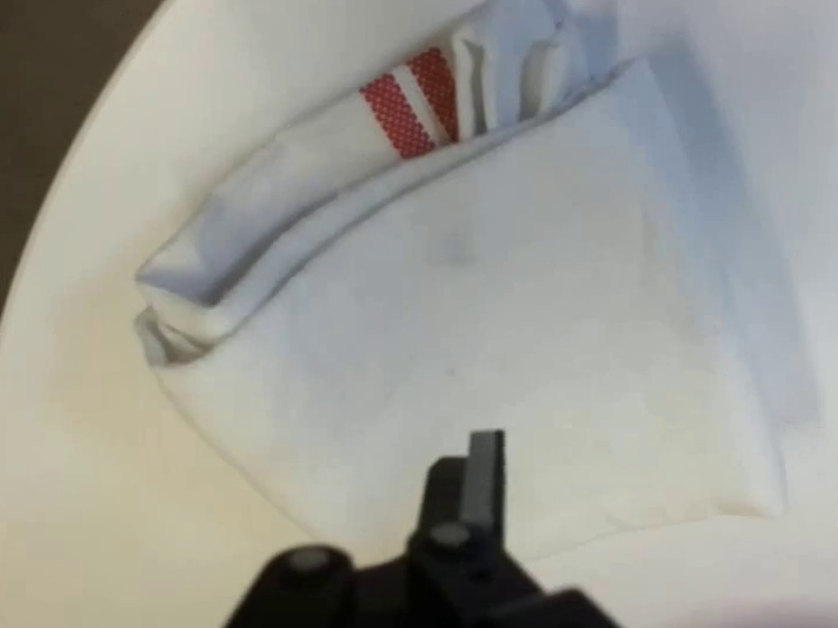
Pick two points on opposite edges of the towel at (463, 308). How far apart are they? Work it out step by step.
Physical size ~ 18.4 cm
Opposite edges: (174, 401), (703, 233)
Apparent size = sqrt((703 - 174)**2 + (401 - 233)**2) = 555 px
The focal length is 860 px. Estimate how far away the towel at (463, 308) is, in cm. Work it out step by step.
Distance from the camera = focal length * physical size / apparent size = 860 * 18.4 / 555 = 28.5 cm
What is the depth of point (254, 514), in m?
0.349
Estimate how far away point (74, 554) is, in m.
0.373
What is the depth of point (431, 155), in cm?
26.5
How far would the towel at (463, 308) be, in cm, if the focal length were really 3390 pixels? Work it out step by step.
Distance from the camera = focal length * physical size / apparent size = 3390 * 18.4 / 555 = 112.4 cm
